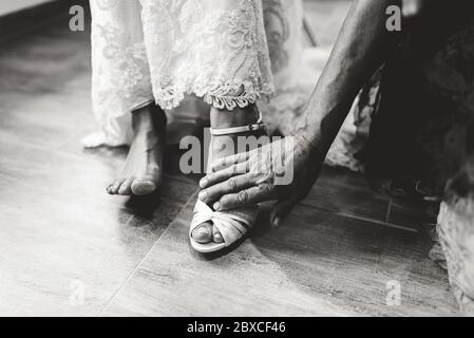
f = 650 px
Question: the camera and the white sandal at x=227, y=218 less than 2 m apart? Return JSON.
Answer: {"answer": true}

Question: Does pixel x=335, y=164 sit beyond the 0.61 m mark from the camera? Return JSON.
Answer: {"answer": true}

Question: What is the distance between the camera and pixel x=367, y=224? (Unit: meters) Return JSON.
Answer: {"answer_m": 0.890}

Question: Work out how far the white sandal at x=227, y=218 is from pixel x=367, y=224. (Unit: meters) Return JSON.
Answer: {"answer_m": 0.202}

